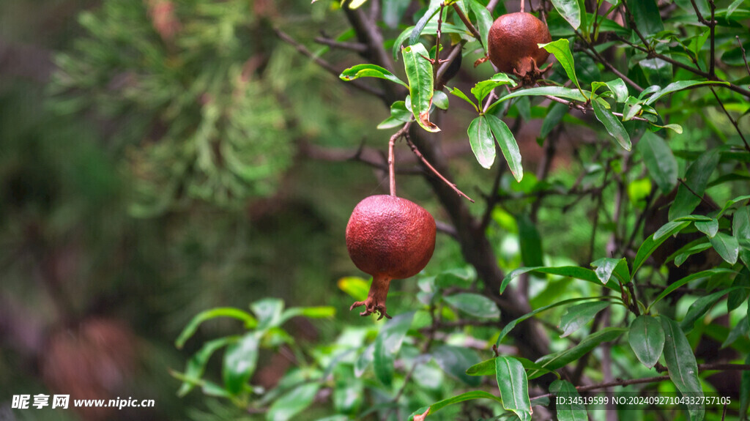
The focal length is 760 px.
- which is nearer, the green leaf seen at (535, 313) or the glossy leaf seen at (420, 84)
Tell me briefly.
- The glossy leaf.
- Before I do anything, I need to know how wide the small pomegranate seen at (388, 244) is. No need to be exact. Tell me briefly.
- Something like 5 centimeters.
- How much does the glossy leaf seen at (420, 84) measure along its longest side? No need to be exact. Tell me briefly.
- I'd guess 4 centimeters.
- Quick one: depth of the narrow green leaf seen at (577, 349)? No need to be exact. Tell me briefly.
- Estimated at 46 centimeters.
